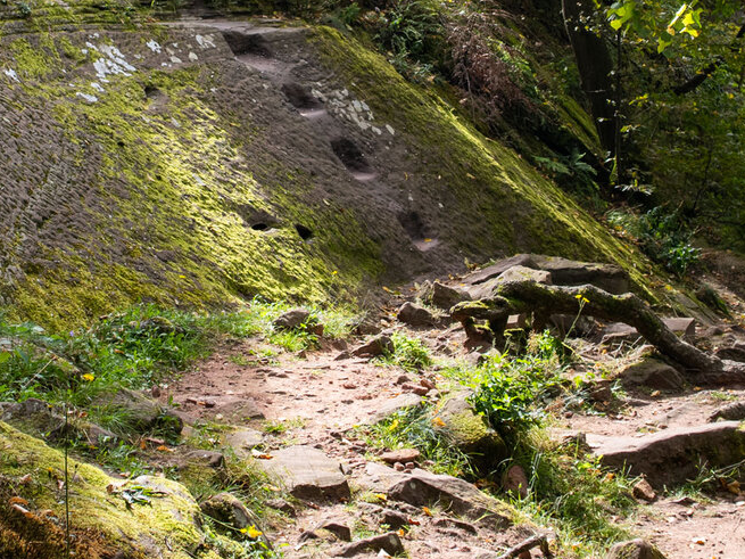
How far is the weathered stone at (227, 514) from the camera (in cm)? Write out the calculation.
Endpoints: (207, 496), (251, 527)
Actual size ≈ 18.6 cm
Size in pixels = sqrt((251 - 207)^2 + (527 - 496)^2) = 54 px
Focal length ≈ 950 px
Distance = focal length * actual size / size in pixels = 950 * 18.6 / 54 = 327.2 cm
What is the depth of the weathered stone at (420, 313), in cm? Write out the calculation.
Endpoints: (399, 307), (442, 323)
Actual size ≈ 32.6 cm
Size in pixels = sqrt((442 - 399)^2 + (323 - 307)^2) = 46 px
Distance = focal length * actual size / size in pixels = 950 * 32.6 / 46 = 673.3 cm
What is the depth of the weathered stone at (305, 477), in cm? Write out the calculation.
Endpoints: (275, 451), (345, 498)
Actual size ≈ 35.1 cm
Size in pixels = sqrt((345 - 275)^2 + (498 - 451)^2) = 84 px
Distance = focal length * actual size / size in pixels = 950 * 35.1 / 84 = 397.0 cm
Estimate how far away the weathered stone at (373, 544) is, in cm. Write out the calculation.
Endpoints: (334, 550), (403, 548)
Actual size ≈ 25.5 cm
Size in pixels = sqrt((403 - 334)^2 + (550 - 548)^2) = 69 px
Distance = focal length * actual size / size in pixels = 950 * 25.5 / 69 = 351.1 cm
